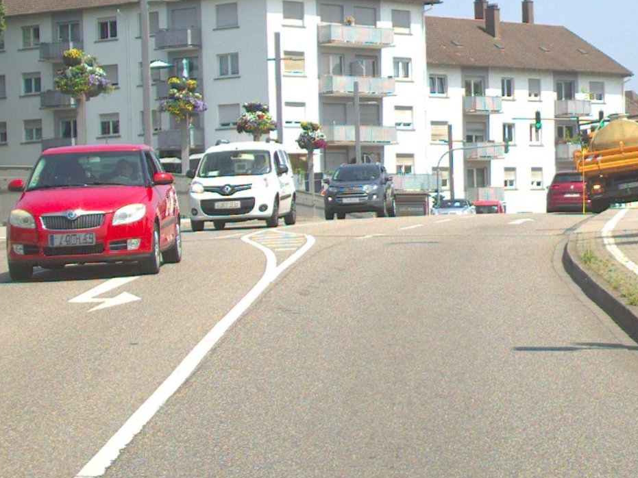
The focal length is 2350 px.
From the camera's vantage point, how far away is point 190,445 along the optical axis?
39.8 ft

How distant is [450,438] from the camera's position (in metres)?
12.3

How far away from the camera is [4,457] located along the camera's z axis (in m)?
11.7

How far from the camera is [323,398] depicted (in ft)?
46.6

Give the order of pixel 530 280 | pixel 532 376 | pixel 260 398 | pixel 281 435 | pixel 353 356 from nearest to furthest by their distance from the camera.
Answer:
1. pixel 281 435
2. pixel 260 398
3. pixel 532 376
4. pixel 353 356
5. pixel 530 280

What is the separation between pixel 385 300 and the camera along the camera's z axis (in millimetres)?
21901

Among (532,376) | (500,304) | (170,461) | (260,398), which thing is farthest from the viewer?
(500,304)

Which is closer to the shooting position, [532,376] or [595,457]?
[595,457]

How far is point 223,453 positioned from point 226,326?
23.1 ft

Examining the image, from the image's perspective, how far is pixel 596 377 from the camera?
15436 mm

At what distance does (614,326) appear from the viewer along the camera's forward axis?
19.0 metres

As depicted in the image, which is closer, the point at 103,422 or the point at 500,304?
the point at 103,422

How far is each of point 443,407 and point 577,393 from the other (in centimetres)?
106

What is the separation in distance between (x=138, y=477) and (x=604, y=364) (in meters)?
5.90

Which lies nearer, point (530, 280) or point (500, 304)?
point (500, 304)

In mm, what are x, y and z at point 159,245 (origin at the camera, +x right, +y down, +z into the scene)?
(-1762, 68, 26078)

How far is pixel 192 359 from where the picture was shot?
16.5 m

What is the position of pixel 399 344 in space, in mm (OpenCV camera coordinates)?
(604, 785, 17516)

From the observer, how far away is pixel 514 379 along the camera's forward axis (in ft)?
49.9

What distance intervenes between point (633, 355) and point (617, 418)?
3.69m

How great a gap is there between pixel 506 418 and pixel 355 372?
105 inches

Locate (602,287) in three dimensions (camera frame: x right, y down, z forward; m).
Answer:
(2.84, 0.49, 23.42)

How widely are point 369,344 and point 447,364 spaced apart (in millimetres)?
1479
